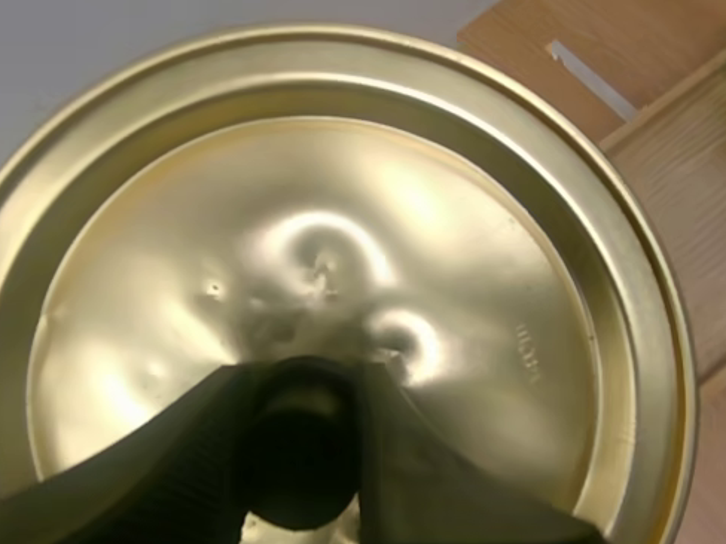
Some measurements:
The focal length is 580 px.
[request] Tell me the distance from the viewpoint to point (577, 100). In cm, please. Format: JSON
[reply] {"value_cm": 41.2}
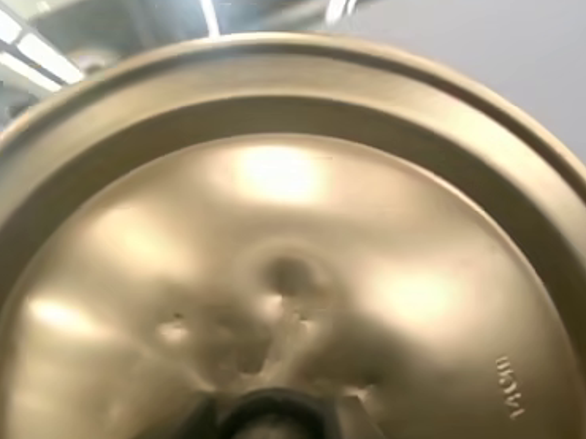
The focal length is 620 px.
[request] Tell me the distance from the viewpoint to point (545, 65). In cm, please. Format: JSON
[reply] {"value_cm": 48.0}
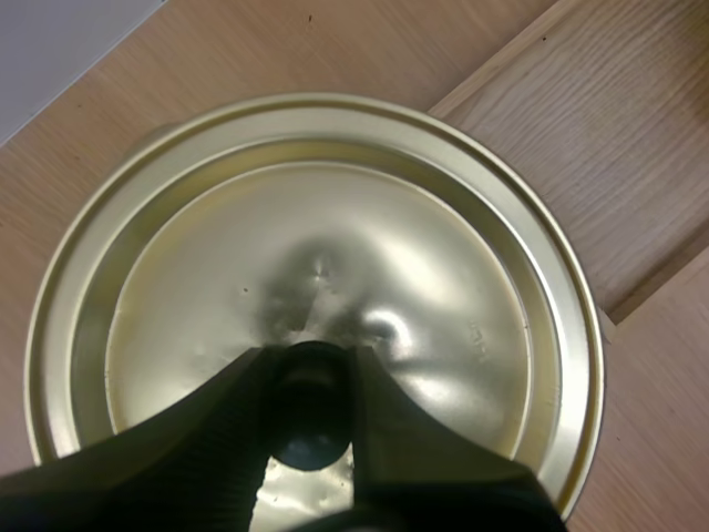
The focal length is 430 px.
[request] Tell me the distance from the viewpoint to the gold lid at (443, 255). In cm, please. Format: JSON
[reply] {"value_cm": 14.8}
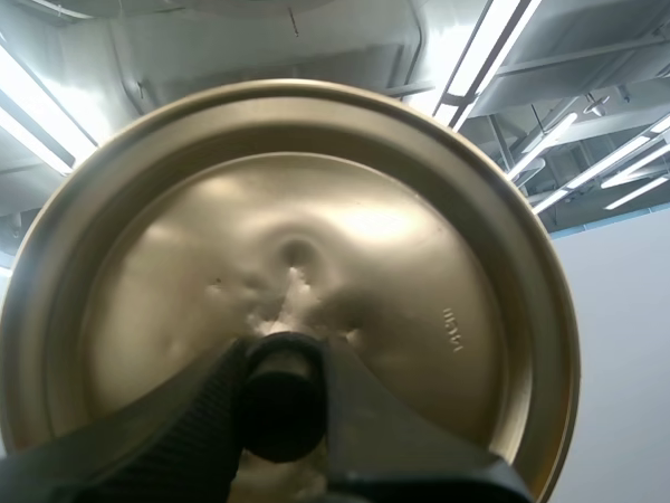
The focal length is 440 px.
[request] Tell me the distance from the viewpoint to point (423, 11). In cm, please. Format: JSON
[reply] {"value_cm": 192.6}
